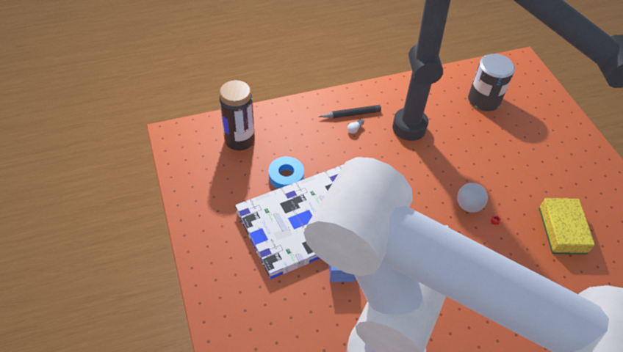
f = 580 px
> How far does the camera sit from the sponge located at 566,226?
108 cm
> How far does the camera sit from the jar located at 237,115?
112 cm
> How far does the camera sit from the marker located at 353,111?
127 cm
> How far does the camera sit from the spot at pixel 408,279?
74 cm
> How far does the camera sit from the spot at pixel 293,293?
102 cm
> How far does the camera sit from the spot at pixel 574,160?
122 cm
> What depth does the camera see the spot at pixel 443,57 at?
238 cm
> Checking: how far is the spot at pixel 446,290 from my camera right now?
66 cm
